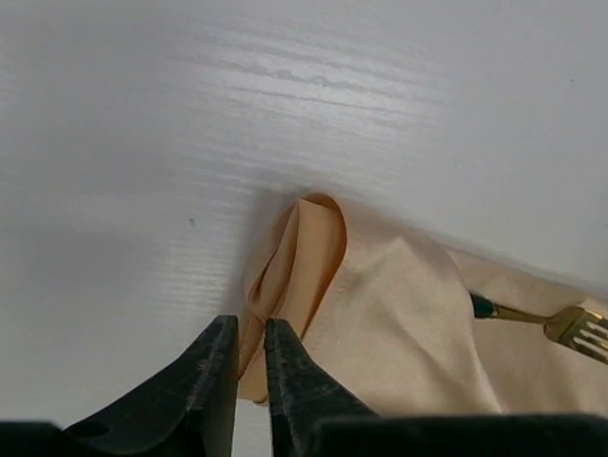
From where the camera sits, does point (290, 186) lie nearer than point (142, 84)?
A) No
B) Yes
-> A
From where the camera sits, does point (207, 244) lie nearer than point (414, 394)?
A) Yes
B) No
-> A
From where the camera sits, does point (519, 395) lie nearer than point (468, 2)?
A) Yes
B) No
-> B
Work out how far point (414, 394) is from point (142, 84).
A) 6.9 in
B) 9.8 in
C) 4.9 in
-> A
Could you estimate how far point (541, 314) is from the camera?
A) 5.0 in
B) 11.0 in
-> B
